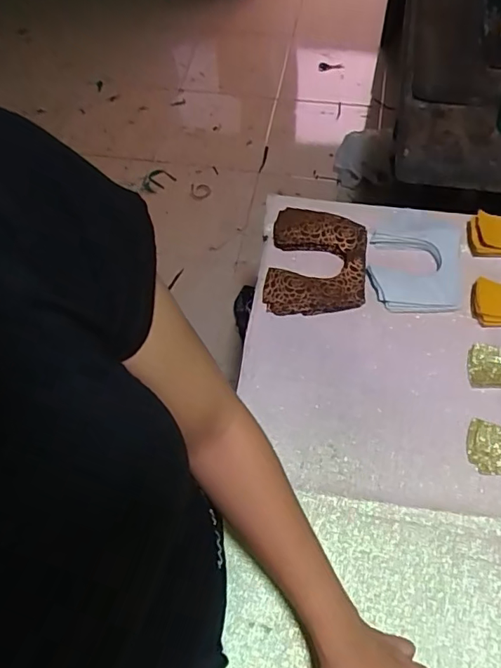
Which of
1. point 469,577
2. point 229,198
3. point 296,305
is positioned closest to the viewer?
point 469,577

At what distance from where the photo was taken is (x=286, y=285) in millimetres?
689

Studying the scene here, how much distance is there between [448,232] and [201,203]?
1249 millimetres

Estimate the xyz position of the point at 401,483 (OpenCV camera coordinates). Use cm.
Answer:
(17.1, 17.0, 58.0)

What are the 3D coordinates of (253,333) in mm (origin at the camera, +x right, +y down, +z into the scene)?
(4, 0, 676)

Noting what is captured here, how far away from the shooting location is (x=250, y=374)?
2.135 feet

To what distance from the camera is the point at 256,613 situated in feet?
1.711

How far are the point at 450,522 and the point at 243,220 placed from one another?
1.351 meters

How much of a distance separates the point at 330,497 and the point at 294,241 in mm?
350

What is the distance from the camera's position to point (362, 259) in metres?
0.697

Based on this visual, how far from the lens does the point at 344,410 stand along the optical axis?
2.052ft

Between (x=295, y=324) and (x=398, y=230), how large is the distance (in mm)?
203

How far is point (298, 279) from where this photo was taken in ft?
2.263

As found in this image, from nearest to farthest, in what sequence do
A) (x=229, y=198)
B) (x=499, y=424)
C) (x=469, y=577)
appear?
(x=469, y=577)
(x=499, y=424)
(x=229, y=198)

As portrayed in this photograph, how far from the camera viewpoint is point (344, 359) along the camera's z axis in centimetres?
65.7

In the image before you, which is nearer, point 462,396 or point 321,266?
point 462,396

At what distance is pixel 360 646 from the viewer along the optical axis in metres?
0.406

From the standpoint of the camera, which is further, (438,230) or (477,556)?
(438,230)

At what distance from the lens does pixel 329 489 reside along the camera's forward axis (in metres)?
0.579

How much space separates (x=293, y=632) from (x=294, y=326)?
0.358 meters

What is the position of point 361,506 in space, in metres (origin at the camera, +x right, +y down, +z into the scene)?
(0.123, 0.192, 0.568)

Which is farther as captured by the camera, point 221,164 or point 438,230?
point 221,164

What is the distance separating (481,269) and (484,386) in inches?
6.76
